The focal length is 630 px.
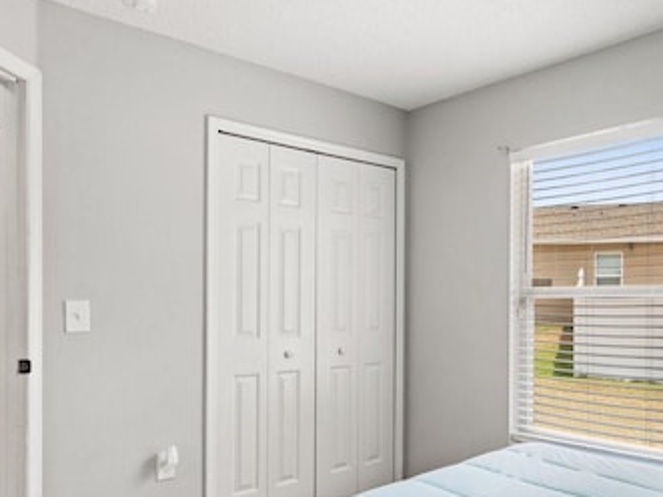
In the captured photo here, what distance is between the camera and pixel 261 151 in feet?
11.6

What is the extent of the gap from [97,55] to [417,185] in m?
1.94

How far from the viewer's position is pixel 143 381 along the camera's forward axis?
304 cm

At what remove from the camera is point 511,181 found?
3460 mm

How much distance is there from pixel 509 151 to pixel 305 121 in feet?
3.84

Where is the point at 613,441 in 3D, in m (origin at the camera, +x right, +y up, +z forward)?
(1.39, -0.95, 2.89)

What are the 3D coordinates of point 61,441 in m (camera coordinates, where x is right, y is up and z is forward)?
(-1.14, -0.83, 2.81)

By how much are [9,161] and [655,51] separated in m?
2.88

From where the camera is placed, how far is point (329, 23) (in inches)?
116

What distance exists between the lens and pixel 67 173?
2.91 metres

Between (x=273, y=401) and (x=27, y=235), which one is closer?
(x=27, y=235)

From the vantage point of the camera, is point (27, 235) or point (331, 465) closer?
point (27, 235)

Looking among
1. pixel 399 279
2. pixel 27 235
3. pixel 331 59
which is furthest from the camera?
pixel 399 279

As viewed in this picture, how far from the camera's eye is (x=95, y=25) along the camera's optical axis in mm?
3014

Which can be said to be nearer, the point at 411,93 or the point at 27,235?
the point at 27,235

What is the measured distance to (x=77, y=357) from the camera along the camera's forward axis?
9.44 feet

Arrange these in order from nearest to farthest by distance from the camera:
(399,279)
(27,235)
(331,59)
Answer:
(27,235)
(331,59)
(399,279)

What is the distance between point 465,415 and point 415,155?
1.68 m

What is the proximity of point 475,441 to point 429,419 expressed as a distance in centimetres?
39

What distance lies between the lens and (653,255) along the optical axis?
280cm

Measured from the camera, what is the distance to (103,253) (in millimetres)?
2981

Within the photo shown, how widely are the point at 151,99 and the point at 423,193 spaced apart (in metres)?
1.69

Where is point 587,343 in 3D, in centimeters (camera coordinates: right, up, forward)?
(132, -49, 308)
